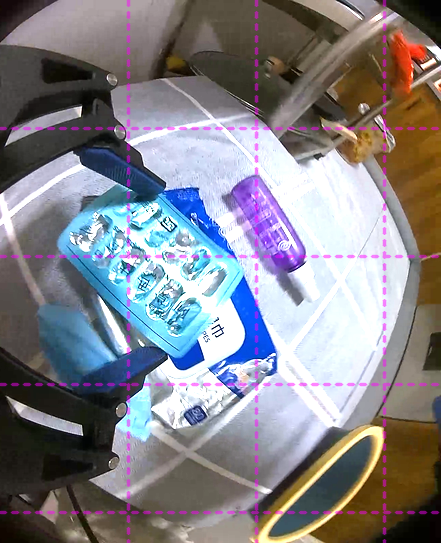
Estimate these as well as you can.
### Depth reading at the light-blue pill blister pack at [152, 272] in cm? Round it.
10

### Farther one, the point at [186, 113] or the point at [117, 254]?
point at [186, 113]

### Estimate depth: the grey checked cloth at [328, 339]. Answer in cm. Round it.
20

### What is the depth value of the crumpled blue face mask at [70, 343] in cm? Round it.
8

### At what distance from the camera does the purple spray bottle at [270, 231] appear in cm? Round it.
17

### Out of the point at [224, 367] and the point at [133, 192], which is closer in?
point at [133, 192]

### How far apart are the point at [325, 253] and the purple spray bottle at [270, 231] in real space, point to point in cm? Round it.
10

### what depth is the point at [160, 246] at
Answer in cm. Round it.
11

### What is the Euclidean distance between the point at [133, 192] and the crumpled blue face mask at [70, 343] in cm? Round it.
9

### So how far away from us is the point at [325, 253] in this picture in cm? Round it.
22

